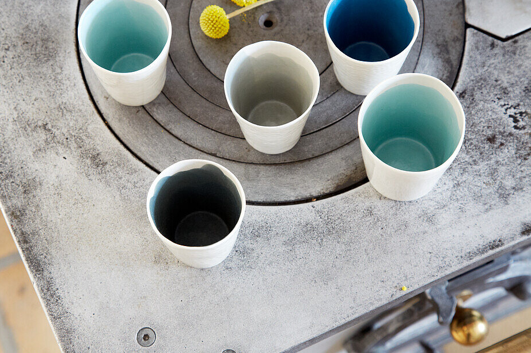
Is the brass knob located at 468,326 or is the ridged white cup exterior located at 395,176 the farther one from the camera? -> brass knob
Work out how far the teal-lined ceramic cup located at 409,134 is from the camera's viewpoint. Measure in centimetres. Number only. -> 66.4
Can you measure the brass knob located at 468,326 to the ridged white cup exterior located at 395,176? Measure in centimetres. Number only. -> 19.2
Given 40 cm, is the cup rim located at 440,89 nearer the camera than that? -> No.
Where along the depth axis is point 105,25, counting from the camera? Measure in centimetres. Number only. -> 66.3
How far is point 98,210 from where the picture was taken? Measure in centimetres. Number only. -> 66.0
